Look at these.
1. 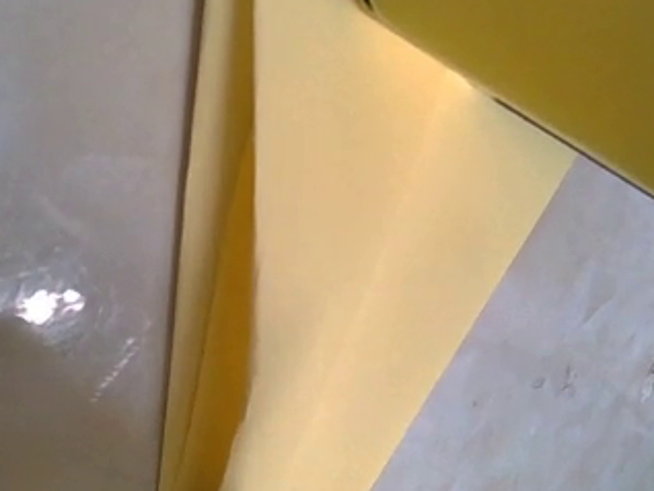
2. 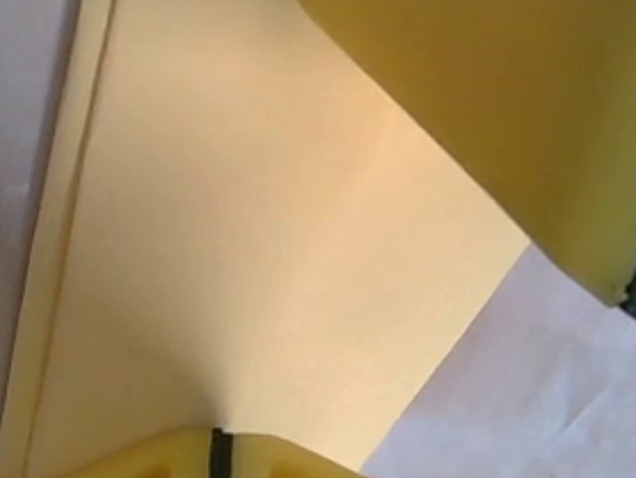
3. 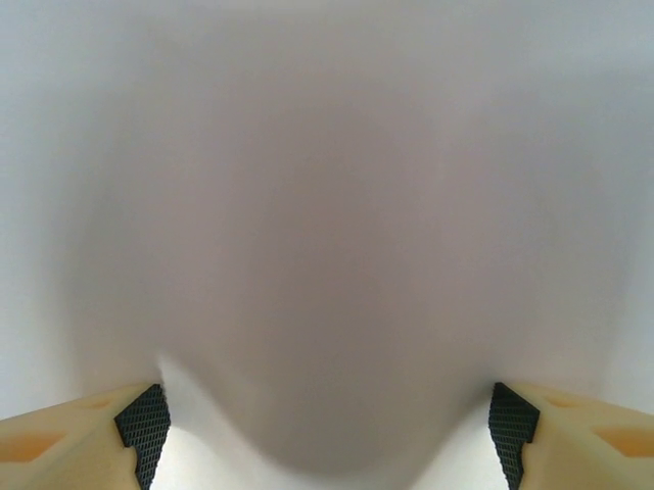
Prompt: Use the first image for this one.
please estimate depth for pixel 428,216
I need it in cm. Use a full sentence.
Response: Looking through the camera, pixel 428,216 is about 11.0 cm away.

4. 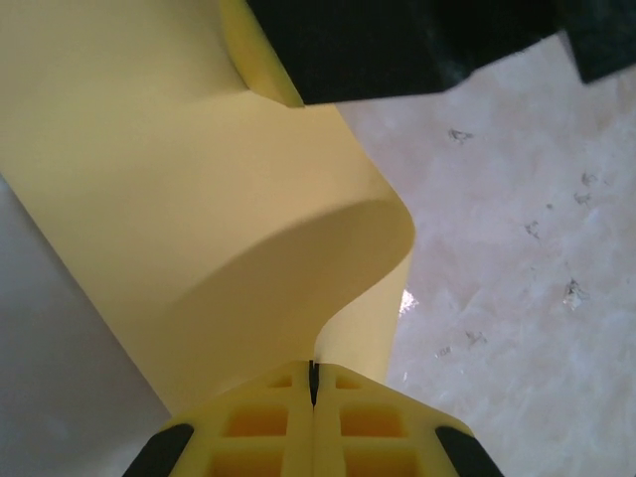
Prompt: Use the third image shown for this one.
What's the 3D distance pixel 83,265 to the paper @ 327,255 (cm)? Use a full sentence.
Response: The vector from pixel 83,265 to the paper @ 327,255 has a length of 5.0 cm.

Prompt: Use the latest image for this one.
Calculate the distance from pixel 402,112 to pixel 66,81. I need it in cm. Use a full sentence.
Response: The estimated distance from pixel 66,81 to pixel 402,112 is 10.9 cm.

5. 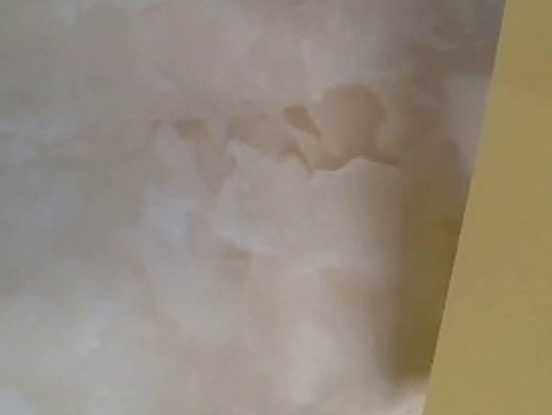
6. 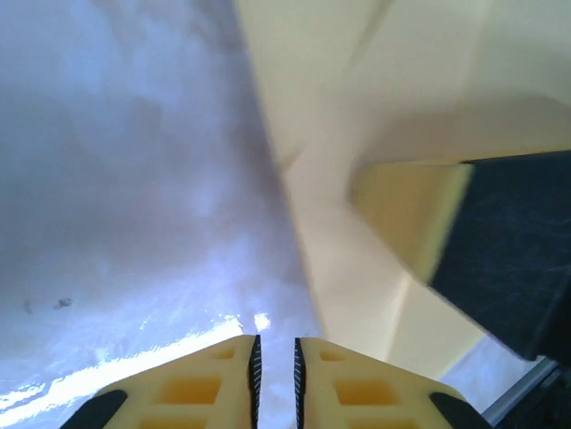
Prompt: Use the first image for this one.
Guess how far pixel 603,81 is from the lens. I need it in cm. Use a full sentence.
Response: The estimated depth of pixel 603,81 from the camera is 6.6 cm.

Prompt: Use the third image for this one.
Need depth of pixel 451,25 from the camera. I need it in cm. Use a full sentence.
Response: The depth of pixel 451,25 is 6.9 cm.

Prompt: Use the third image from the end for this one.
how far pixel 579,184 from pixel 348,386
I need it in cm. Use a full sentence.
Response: The vector from pixel 579,184 to pixel 348,386 has a length of 16.9 cm.

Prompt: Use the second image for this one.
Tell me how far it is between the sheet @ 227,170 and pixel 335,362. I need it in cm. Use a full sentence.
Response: The actual distance between the sheet @ 227,170 and pixel 335,362 is close to 3.2 cm.

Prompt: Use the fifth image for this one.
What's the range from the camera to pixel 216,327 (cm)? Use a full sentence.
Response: From where the picture was taken, pixel 216,327 is about 21.5 cm away.

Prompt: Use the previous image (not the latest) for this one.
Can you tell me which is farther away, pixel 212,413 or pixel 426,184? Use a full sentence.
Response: Of pixel 212,413 and pixel 426,184, the one sitting further away is pixel 426,184.

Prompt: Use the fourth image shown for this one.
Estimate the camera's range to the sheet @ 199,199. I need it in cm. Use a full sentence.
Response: Relative to the camera, the sheet @ 199,199 sits at a depth of 11.7 cm.

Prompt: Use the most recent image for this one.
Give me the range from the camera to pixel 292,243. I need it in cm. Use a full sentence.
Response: The z-distance from the camera to pixel 292,243 is 17.6 cm.

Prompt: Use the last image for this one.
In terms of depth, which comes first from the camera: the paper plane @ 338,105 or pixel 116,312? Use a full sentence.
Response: From the camera's viewpoint, the closer of the paper plane @ 338,105 and pixel 116,312 is pixel 116,312.

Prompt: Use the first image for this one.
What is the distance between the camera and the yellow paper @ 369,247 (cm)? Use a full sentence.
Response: Seen from the camera, the yellow paper @ 369,247 lies at a depth of 10.2 cm.

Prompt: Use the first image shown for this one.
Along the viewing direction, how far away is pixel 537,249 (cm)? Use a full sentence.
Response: Looking through the camera, pixel 537,249 is about 14.2 cm away.

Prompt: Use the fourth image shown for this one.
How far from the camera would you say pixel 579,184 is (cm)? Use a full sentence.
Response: From the look of it, pixel 579,184 is 18.5 cm from the camera.

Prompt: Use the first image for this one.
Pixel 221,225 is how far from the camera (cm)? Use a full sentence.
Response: The depth of pixel 221,225 is 8.0 cm.

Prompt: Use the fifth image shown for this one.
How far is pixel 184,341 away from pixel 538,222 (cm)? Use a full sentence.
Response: From pixel 184,341 to pixel 538,222 it is 9.5 cm.

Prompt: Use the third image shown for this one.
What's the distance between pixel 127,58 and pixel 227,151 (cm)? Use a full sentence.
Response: The real-world distance between pixel 127,58 and pixel 227,151 is approximately 2.3 cm.

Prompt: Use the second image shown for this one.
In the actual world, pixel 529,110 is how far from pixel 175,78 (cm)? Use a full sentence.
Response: Pixel 175,78 lies at a distance from pixel 529,110 of about 3.1 cm.

